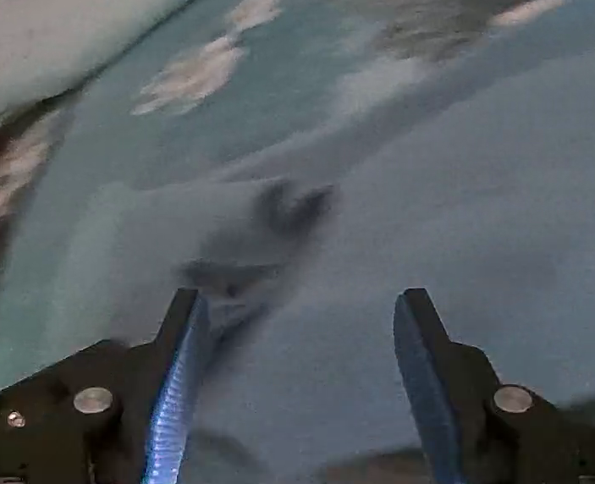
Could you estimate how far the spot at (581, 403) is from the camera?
129 mm
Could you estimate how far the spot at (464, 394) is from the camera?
84 mm
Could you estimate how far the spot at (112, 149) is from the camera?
520 mm
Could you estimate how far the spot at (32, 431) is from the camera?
74 mm
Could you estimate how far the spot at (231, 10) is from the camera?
500 mm
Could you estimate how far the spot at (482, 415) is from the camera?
79 mm
